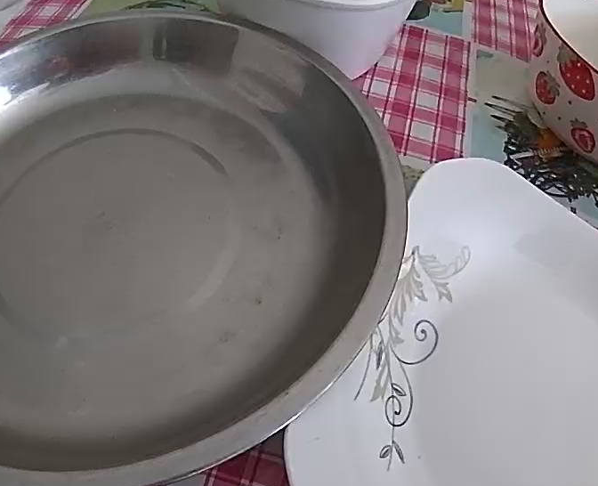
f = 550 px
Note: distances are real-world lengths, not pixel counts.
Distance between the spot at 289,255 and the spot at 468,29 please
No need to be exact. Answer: approx. 9 inches
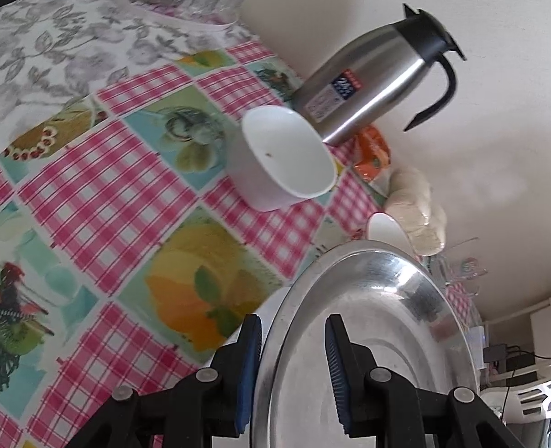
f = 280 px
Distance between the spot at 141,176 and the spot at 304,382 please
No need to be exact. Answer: approx. 8 inches
